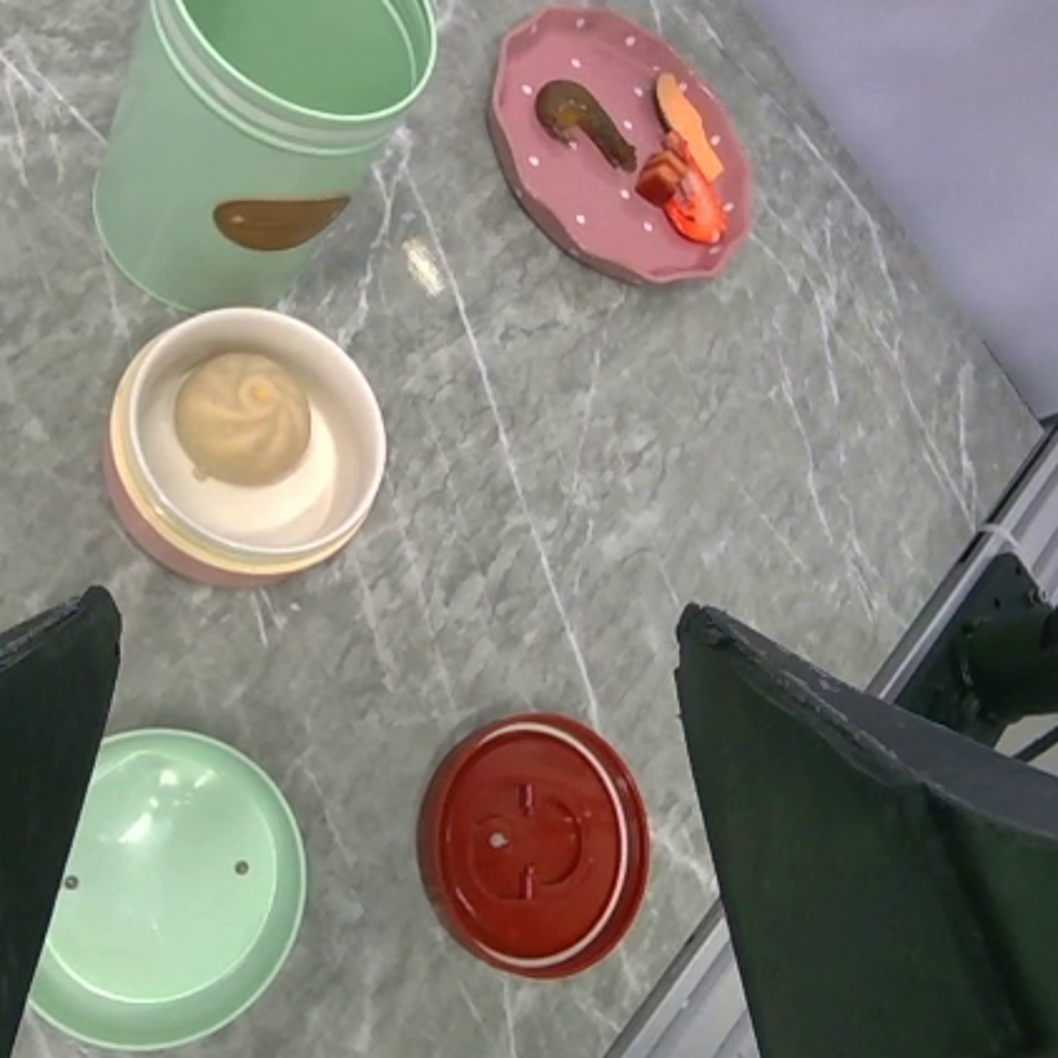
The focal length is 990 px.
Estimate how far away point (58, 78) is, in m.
0.471
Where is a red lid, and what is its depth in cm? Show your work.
Pixel: (532, 821)
Endpoints: (534, 715), (534, 976)
Size in the image = 976 − 715 = 261 px
Physical size ≈ 11.6 cm
Distance = focal length × physical size ÷ size in the image = 990 × 11.6 ÷ 261 = 44.0 cm
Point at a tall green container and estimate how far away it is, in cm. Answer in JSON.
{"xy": [282, 56], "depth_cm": 43.1}
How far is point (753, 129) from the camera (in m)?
0.707
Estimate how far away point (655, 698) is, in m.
0.524
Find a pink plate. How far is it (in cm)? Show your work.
Pixel: (590, 206)
Endpoints: (513, 30), (721, 268)
Size in the image = √((721 − 513)² + (268 − 30)²) = 316 px
Physical size ≈ 19.4 cm
Distance = focal length × physical size ÷ size in the image = 990 × 19.4 ÷ 316 = 60.8 cm
